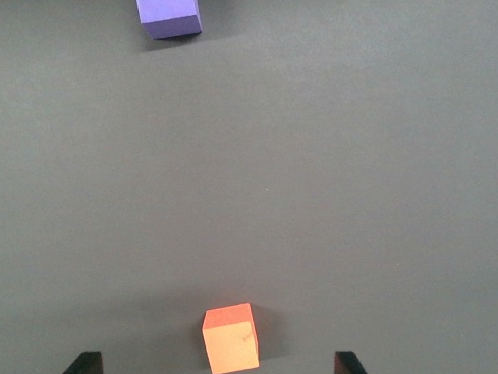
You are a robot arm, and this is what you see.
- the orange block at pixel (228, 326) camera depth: 484 millimeters.
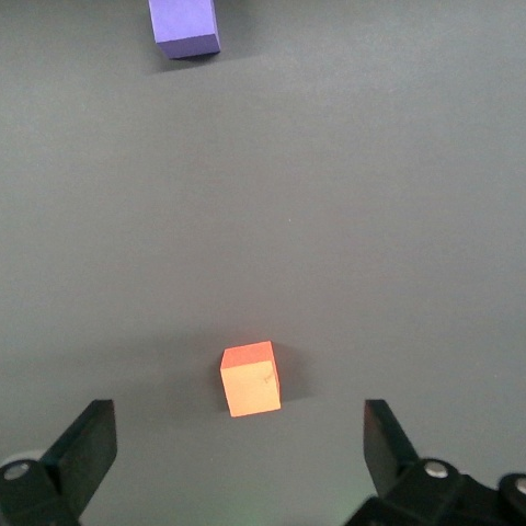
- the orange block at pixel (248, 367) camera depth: 490 millimeters.
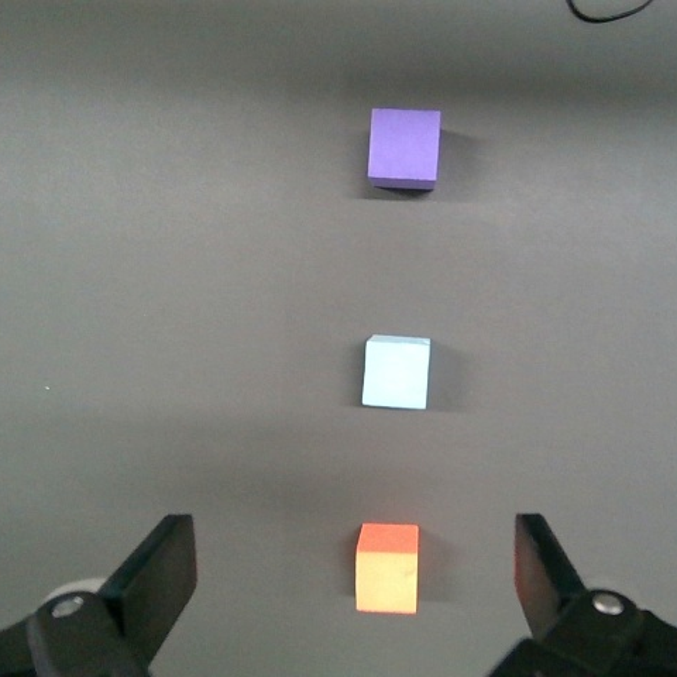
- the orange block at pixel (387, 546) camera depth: 547 millimeters.
